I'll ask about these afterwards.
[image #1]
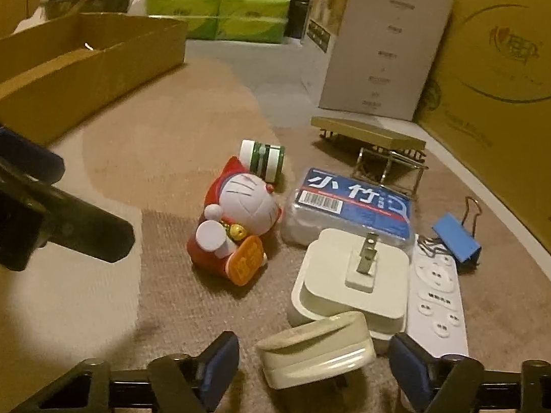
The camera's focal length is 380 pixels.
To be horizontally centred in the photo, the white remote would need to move left.
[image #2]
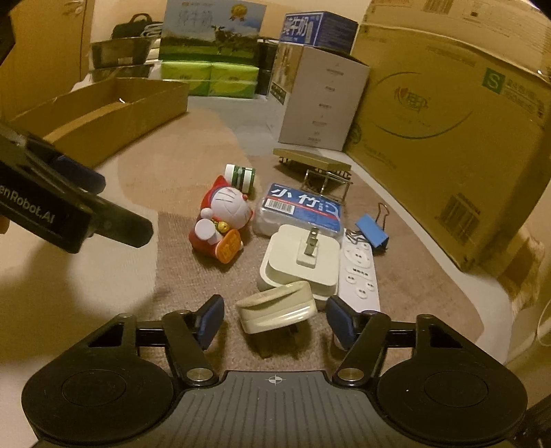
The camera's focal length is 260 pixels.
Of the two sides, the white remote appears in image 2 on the right.
